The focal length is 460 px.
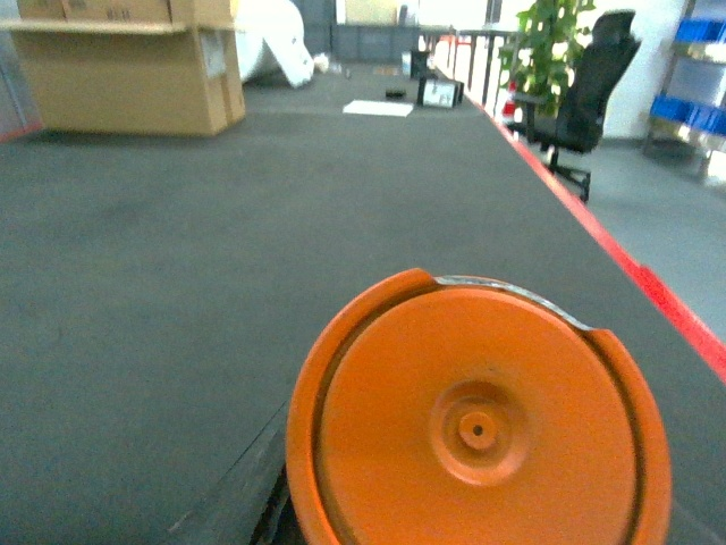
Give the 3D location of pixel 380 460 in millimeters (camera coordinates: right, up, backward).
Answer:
(1, -26, -66)

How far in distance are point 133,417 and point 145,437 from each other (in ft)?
0.09

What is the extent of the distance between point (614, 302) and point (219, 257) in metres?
0.50

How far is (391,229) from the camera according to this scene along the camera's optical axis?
70.4 cm

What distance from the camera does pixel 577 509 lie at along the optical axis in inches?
2.53

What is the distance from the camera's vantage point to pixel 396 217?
74.9cm

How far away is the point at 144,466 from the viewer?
337mm

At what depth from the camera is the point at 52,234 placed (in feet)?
2.18

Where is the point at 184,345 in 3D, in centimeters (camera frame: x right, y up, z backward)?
(-18.6, -6.2, -45.2)

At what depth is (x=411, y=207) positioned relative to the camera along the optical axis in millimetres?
785

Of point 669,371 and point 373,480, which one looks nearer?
point 373,480

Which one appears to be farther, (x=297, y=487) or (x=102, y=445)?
(x=102, y=445)

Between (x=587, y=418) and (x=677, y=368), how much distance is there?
0.47m

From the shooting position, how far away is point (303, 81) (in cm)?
188.4

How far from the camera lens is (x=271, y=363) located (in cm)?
43.2

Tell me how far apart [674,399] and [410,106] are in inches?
53.52
